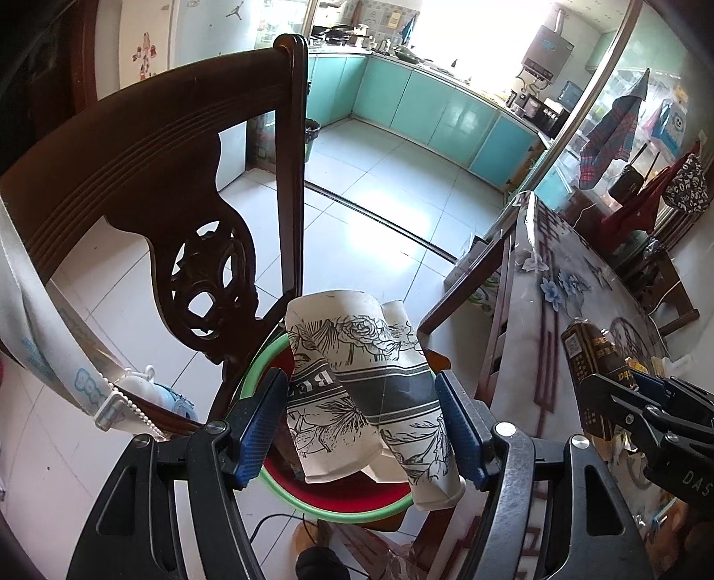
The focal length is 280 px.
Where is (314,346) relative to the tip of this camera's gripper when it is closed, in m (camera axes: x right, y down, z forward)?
(-0.015, -0.019, -0.034)

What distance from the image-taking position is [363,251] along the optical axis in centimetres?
134.8

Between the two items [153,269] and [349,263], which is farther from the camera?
[349,263]

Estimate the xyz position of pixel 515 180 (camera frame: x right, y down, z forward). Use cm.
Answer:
(144.6, -111.1, 204.7)

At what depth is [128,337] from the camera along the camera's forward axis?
2.690 feet

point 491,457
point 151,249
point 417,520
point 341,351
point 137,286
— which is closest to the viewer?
point 491,457

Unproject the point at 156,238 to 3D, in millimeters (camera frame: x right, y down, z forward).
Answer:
(-180, -56, 193)

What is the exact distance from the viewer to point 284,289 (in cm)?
56.1

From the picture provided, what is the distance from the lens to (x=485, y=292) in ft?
4.174

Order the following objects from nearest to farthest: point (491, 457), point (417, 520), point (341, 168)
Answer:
point (491, 457) < point (417, 520) < point (341, 168)

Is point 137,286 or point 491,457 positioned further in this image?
point 137,286

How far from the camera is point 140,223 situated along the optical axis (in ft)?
0.558

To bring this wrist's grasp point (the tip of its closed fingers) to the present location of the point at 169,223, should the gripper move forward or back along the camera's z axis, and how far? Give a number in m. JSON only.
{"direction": "forward", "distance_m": 0.071}

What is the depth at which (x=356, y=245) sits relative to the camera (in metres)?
1.364

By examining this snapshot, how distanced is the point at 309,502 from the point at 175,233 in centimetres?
30.3

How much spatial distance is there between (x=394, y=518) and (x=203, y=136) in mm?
658

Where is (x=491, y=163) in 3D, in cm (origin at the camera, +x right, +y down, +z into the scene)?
(120.7, -125.5, 205.6)

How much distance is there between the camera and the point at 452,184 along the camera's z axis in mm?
2019

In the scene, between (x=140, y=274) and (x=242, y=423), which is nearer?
(x=242, y=423)

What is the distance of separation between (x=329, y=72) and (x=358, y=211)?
1.205 metres

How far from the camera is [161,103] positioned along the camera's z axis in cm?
13.1

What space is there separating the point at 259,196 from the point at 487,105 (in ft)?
6.516

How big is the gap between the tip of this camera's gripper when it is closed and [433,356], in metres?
0.522

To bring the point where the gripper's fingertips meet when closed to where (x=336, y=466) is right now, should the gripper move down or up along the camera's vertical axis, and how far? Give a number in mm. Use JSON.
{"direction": "down", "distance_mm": 30}

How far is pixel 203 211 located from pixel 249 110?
0.119m

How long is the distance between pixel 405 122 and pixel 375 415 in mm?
2768

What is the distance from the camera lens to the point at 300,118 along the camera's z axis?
0.291m
